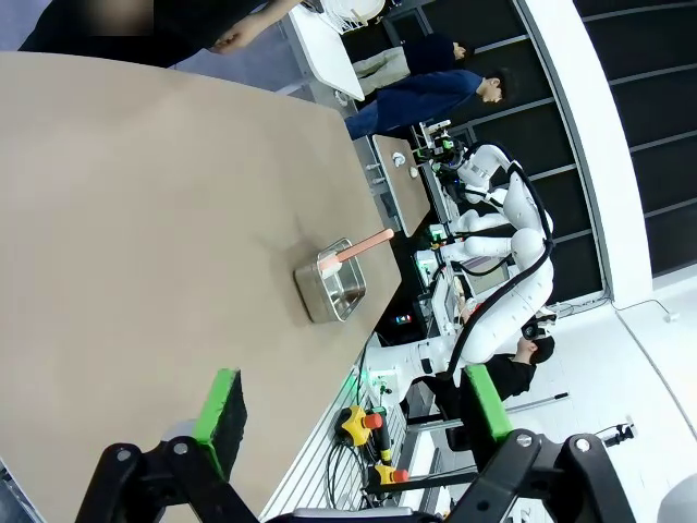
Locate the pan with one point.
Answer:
[332,292]

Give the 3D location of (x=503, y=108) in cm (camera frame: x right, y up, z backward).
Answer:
(172.5, 176.1, -389.4)

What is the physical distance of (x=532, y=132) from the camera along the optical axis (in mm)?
3879

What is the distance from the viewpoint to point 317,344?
0.68 metres

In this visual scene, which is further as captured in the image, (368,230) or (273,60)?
(273,60)

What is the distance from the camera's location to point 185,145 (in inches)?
19.43

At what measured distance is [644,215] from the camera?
3495 millimetres

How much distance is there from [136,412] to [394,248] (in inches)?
78.10

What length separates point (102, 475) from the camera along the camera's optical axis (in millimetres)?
77

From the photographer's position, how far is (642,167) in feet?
10.93

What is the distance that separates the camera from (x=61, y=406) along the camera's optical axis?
253 mm

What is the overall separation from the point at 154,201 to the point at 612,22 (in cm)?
471.5

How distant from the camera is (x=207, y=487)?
0.08 m

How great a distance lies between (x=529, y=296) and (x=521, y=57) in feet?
12.43

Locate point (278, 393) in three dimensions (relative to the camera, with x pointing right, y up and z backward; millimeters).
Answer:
(-99, -180, -540)

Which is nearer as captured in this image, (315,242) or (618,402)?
(315,242)

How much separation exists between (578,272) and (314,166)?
429.7 centimetres

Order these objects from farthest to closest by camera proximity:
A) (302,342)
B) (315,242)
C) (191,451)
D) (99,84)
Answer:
1. (315,242)
2. (302,342)
3. (99,84)
4. (191,451)
